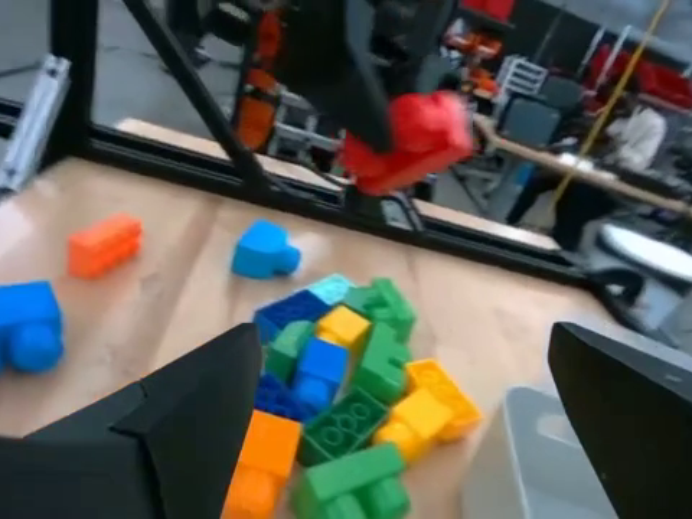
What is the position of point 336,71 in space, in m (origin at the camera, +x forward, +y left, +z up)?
(0.230, 0.004, 0.093)

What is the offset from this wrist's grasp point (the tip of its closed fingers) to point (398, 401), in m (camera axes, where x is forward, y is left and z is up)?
(0.240, -0.026, -0.087)

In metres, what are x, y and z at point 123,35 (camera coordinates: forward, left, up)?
(3.981, 1.878, 1.892)

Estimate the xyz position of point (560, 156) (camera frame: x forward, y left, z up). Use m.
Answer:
(2.176, -1.015, 0.488)

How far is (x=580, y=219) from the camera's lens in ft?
8.140

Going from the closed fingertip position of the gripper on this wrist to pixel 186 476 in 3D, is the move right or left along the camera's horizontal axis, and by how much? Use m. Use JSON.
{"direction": "left", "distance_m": 0.038}

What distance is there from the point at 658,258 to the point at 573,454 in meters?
1.918

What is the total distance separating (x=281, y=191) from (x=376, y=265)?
0.506 ft

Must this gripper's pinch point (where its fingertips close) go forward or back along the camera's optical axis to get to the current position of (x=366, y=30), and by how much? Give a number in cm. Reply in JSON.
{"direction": "forward", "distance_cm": 12.0}

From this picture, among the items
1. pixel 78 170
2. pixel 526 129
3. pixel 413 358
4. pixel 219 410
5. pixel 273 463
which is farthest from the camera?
pixel 526 129

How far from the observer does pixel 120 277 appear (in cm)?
39.2

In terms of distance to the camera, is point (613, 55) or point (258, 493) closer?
point (258, 493)

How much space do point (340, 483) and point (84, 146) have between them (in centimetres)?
49.0

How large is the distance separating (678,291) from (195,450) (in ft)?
7.448

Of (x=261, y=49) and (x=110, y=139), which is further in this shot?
(x=110, y=139)

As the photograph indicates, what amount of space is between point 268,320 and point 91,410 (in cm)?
30.6

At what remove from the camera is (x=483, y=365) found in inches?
17.33

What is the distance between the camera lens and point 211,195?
0.572 metres

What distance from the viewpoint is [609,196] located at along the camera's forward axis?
2.395 m

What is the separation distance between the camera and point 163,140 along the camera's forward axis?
661mm

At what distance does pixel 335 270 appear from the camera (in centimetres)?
50.9

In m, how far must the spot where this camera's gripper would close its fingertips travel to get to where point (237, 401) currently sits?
0.040

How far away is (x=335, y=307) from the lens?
0.402 meters

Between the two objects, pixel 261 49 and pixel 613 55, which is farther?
pixel 613 55

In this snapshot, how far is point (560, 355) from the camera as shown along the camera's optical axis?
10.0 cm

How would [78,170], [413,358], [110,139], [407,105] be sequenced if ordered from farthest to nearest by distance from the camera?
[110,139], [78,170], [413,358], [407,105]

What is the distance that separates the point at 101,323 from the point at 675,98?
4.692 metres
